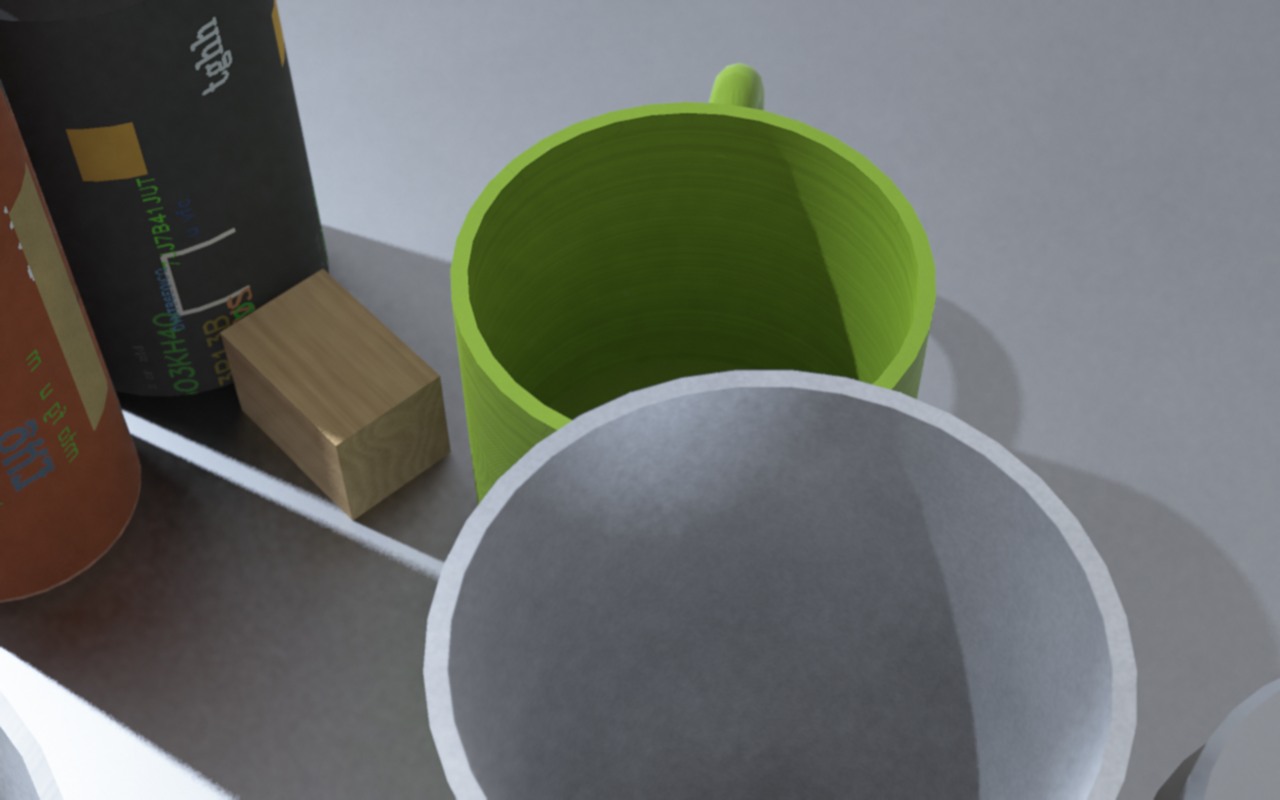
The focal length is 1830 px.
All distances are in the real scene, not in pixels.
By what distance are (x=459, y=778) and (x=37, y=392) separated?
5.84 inches

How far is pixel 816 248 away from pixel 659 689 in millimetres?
103

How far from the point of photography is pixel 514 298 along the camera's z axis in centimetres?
35.8

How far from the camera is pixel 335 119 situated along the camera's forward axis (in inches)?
17.97

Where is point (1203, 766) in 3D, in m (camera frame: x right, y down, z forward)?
(0.069, 0.045, 0.224)

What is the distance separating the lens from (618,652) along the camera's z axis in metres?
0.288

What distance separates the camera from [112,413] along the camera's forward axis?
1.187 ft

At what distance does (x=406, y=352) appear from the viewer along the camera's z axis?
37.6 cm

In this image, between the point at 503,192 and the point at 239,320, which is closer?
the point at 503,192

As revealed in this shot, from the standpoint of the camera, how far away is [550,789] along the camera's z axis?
0.288m

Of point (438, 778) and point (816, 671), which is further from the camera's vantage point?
point (438, 778)

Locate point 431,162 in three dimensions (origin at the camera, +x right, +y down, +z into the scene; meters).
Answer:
(-0.051, -0.058, 0.447)

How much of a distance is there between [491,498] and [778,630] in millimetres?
70

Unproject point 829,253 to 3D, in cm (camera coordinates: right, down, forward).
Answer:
(3.7, -2.9, 35.9)

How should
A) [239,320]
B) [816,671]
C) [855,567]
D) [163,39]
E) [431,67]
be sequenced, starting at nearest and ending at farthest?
1. [855,567]
2. [816,671]
3. [163,39]
4. [239,320]
5. [431,67]

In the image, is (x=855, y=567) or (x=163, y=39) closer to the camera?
(x=855, y=567)

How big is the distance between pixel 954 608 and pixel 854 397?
0.038 metres

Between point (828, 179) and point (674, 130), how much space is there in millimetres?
31

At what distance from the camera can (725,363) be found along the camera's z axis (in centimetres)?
40.2

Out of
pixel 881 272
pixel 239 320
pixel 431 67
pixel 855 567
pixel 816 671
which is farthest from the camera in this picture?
pixel 431 67

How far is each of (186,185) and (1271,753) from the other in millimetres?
224

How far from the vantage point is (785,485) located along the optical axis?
0.271 meters

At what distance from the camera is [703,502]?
10.72 inches
